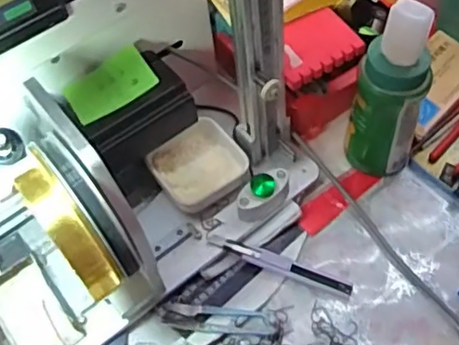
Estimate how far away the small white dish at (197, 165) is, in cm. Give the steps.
Edges: (164, 192), (234, 141)
True span: about 8.4 cm
Apparent span = sqrt((234 - 164)^2 + (192 - 141)^2) = 87 px
Focal length: about 610 px
Distance from the camera = focal length * true span / apparent span = 610 * 8.4 / 87 = 58.9 cm
